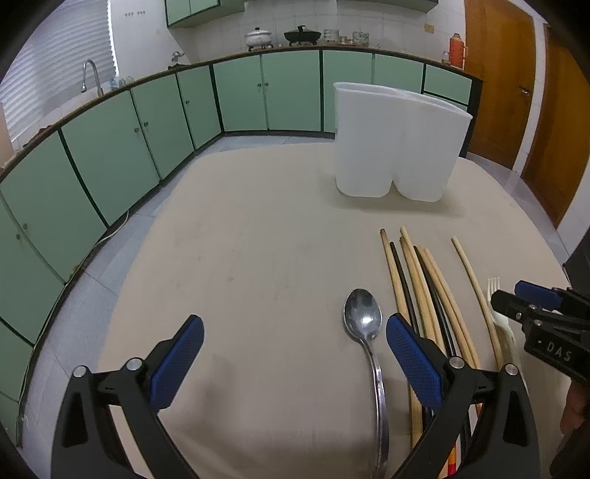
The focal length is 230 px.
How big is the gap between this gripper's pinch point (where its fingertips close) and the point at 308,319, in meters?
0.029

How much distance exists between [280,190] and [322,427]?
0.239 m

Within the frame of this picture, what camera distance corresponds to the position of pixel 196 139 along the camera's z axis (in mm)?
1533

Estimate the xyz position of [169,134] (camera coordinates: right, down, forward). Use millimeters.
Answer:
(-867, -801, 1231)

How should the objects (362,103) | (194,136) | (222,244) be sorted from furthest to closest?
(194,136) → (222,244) → (362,103)

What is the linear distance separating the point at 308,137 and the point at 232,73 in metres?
0.874

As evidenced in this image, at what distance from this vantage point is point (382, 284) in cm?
17.0

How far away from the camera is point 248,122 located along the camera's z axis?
172.1cm

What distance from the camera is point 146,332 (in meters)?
0.147

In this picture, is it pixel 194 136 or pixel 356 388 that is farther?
pixel 194 136

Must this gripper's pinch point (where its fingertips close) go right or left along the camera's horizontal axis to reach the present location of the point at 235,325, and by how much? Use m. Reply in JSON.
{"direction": "left", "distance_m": 0.043}

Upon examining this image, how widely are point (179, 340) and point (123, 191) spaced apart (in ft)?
4.609

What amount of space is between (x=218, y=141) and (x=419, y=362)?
2.150 m

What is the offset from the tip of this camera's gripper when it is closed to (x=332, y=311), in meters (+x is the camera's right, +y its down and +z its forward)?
(0.027, 0.009, 0.027)

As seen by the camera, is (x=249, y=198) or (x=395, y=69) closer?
(x=249, y=198)

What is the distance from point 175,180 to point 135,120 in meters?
0.540

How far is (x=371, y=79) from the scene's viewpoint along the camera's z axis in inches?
46.14

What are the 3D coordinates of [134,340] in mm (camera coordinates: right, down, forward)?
(-134, 75, 142)

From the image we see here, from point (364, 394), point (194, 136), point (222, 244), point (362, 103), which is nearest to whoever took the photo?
point (364, 394)

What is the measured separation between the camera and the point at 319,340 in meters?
0.143

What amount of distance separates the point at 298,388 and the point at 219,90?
2.133m

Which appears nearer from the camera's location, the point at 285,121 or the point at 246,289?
the point at 246,289

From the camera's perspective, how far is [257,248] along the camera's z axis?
0.202m

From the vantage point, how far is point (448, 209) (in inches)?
9.05

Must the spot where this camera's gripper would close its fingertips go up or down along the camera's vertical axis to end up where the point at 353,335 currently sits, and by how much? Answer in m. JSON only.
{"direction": "down", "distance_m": 0.022}

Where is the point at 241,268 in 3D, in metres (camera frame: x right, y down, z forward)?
(-0.045, 0.015, 0.188)

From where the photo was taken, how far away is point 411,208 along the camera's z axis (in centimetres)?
23.2
